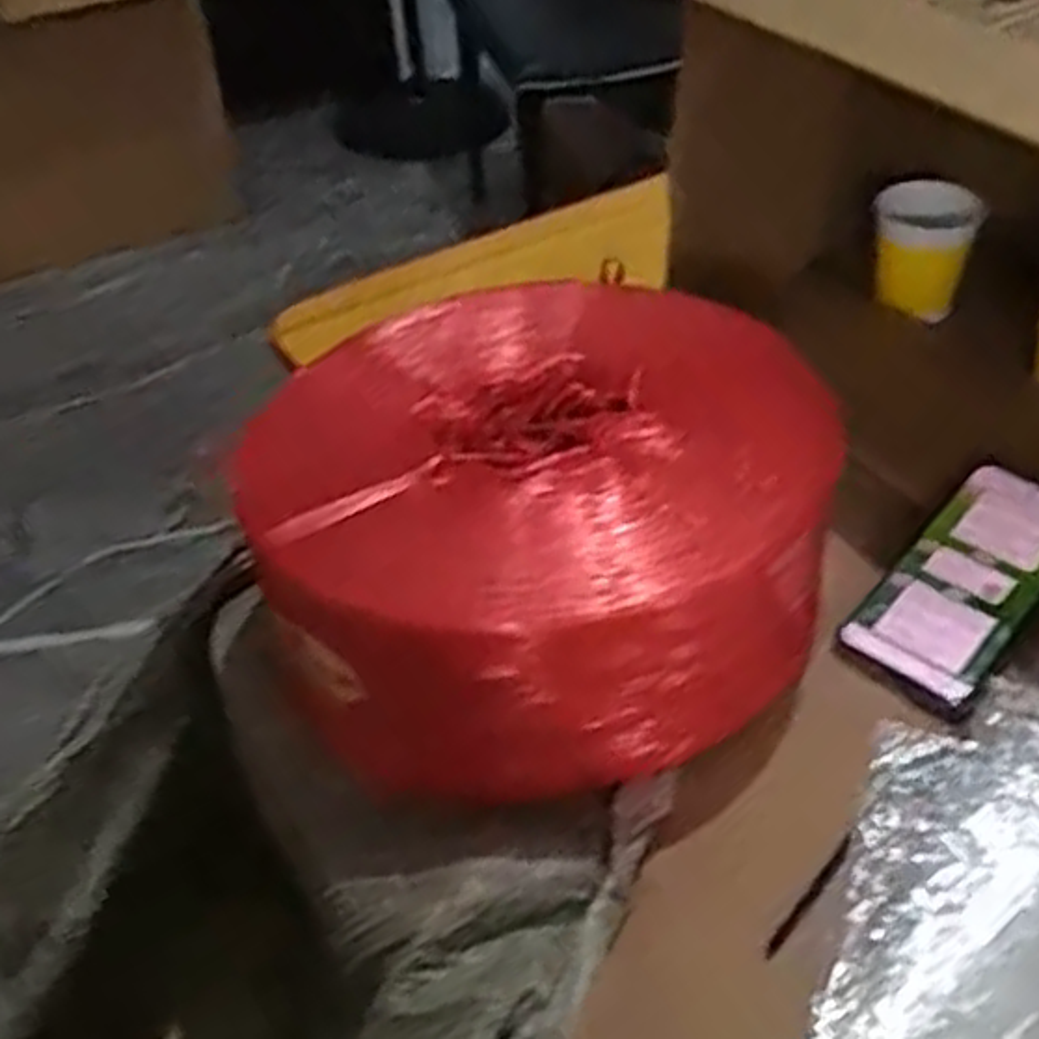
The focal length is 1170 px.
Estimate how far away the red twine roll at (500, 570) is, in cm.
60.0
